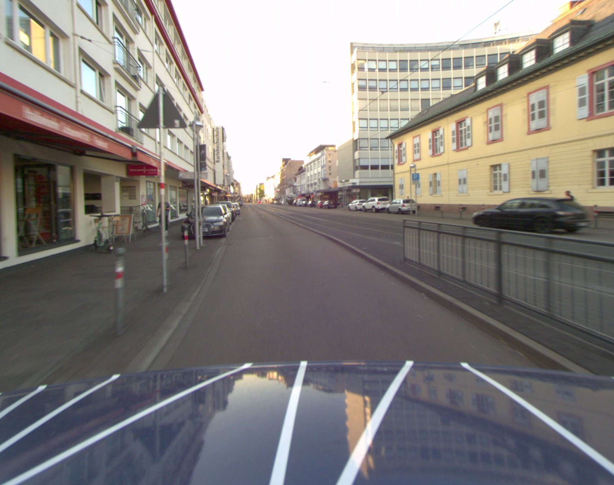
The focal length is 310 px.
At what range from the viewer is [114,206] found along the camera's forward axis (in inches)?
512

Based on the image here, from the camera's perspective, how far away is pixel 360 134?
161 feet

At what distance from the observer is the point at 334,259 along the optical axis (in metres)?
8.75

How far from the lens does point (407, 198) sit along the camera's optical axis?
29.2 meters

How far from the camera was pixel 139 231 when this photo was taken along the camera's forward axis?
15593 millimetres

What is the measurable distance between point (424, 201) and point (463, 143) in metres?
7.21

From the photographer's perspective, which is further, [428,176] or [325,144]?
[325,144]

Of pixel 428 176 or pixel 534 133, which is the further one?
pixel 428 176

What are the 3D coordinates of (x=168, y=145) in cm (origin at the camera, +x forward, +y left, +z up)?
(2086, 959, 669)

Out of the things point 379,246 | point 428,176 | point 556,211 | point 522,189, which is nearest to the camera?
point 379,246

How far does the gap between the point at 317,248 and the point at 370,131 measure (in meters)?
43.6

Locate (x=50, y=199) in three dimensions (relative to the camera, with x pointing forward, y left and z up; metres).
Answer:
(8.74, 7.29, 1.24)

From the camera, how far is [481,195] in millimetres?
23922

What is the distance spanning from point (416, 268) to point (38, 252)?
9.19 metres

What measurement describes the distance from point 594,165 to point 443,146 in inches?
504

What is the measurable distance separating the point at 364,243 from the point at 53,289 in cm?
840

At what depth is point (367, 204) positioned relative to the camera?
35865 millimetres

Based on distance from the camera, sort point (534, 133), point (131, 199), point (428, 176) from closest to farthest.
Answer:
point (131, 199)
point (534, 133)
point (428, 176)

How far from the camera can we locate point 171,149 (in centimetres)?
2280

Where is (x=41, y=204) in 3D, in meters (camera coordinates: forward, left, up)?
(8.87, 7.64, 1.10)

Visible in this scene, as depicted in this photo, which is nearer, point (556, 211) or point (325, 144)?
point (556, 211)

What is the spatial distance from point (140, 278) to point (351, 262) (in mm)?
4992

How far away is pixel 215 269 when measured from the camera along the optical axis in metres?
8.12
